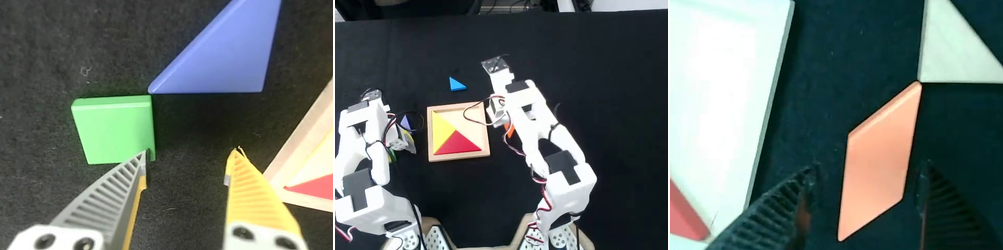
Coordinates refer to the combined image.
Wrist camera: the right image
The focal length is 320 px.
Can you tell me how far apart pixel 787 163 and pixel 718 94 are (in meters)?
0.041

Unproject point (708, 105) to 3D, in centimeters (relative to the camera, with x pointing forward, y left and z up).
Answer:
(13.6, 5.4, 0.8)

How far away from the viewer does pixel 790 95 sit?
0.443ft

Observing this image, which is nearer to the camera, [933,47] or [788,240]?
[788,240]

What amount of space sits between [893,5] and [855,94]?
0.037m

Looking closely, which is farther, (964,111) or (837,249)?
(837,249)

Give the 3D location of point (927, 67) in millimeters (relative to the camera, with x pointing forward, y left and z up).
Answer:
(123, -35, 22)

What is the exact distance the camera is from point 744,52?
129 mm

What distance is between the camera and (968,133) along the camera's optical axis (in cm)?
13.7

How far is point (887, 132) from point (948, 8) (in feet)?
0.173

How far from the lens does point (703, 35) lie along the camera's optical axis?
12.8 cm

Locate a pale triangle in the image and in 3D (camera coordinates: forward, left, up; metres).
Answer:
(957, 46), at (0.119, -0.045, 0.029)

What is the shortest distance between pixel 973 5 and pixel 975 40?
1.4 cm

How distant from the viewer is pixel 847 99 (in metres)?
0.134

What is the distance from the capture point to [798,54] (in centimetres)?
13.0

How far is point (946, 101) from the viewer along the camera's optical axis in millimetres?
133

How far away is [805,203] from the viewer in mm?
111

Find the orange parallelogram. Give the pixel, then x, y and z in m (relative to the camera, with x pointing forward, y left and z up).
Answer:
(879,160), at (0.138, -0.018, -0.016)
